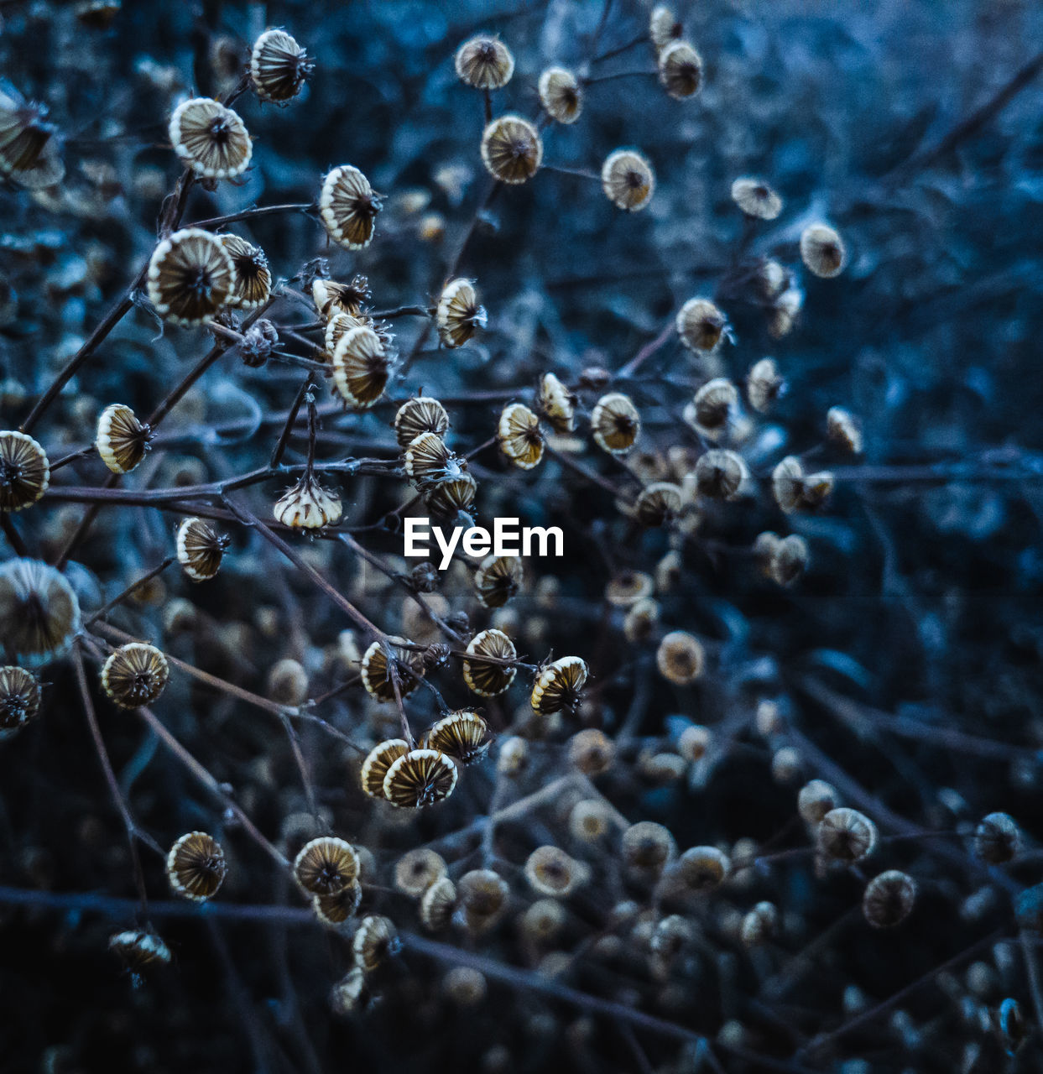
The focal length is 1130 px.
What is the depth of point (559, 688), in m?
0.14
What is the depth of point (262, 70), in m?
0.13
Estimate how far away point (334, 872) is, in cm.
14.0
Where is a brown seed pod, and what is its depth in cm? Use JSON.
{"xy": [190, 276], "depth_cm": 11.7}
